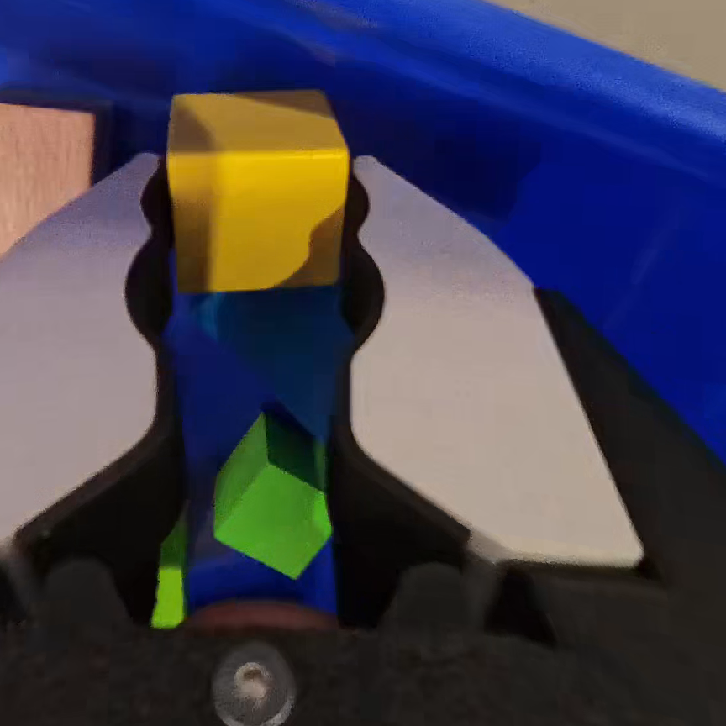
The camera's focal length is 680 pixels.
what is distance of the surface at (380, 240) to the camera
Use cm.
approximately 10.2 cm
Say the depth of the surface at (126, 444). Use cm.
approximately 7.2 cm
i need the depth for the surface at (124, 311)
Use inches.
approximately 3.4 in
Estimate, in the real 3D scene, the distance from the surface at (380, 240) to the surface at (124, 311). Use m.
approximately 0.039 m
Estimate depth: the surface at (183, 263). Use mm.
approximately 118 mm
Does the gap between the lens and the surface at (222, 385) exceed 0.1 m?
yes
